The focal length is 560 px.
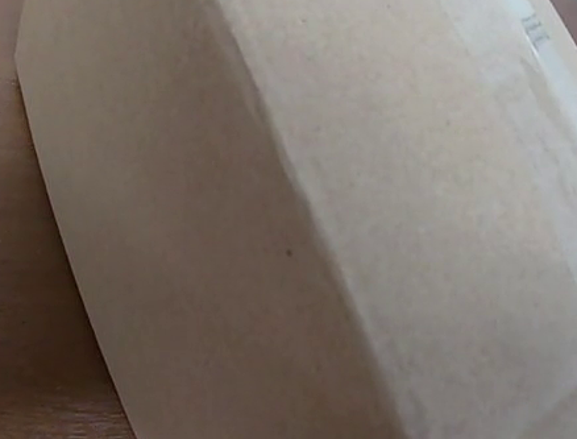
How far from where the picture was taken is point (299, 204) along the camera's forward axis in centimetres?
8.1

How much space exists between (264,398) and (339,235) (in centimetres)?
4.4

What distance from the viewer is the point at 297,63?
0.087 meters

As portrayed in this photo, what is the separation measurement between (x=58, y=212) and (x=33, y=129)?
4.2 cm

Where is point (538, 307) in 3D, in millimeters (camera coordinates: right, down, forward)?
(44, 15, 91)

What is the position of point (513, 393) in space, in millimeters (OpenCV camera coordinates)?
(38, 28, 84)

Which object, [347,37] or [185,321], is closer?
[347,37]

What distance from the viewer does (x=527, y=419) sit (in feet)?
0.276

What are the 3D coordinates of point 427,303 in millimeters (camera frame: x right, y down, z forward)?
(21, 13, 83)

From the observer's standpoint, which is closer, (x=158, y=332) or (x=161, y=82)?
(x=161, y=82)

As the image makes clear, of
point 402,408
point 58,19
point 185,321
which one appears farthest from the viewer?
point 58,19

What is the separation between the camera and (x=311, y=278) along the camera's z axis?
8.4 cm

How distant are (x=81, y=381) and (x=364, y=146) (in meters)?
0.173

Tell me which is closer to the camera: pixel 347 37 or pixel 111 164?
pixel 347 37

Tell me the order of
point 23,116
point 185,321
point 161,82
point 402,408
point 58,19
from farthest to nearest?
point 23,116 > point 58,19 > point 185,321 > point 161,82 > point 402,408

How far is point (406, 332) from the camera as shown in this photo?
0.080 m

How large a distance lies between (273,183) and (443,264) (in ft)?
0.096

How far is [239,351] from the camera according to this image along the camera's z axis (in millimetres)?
109

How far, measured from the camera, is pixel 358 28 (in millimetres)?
94

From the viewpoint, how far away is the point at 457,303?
85 millimetres

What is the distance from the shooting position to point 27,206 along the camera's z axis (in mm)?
223

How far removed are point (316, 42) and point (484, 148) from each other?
3.5 centimetres
